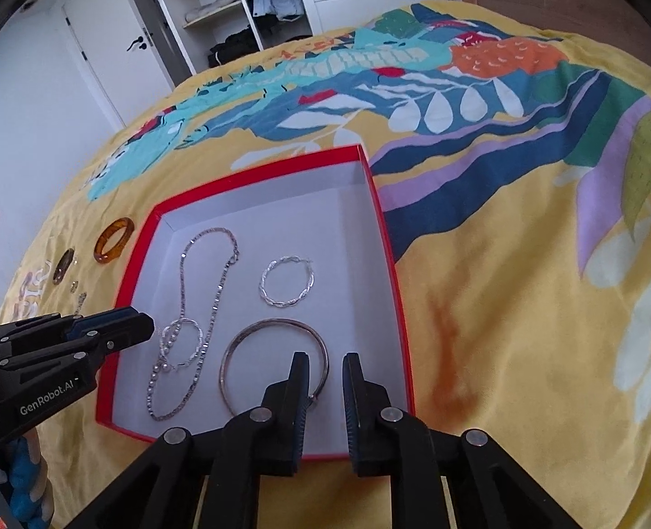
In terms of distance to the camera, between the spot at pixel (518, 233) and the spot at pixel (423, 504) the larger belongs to the spot at pixel (518, 233).
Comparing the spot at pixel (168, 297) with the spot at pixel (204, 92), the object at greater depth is the spot at pixel (204, 92).
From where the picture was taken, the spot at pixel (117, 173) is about 0.476 m away.
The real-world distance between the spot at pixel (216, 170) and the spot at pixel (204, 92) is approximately 0.533 m.
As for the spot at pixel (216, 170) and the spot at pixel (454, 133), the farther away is the spot at pixel (216, 170).
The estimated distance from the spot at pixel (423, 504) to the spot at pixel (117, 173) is 0.704 m.
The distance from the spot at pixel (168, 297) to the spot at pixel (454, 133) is 0.313 m.
